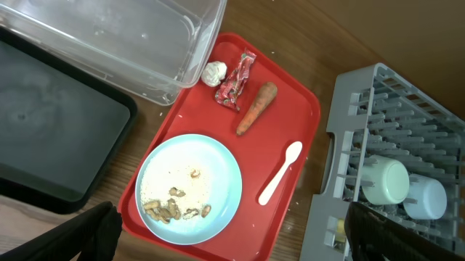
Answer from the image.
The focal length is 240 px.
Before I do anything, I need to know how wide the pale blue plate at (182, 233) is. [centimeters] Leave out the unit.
18
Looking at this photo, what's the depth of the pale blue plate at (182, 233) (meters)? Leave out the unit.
0.40
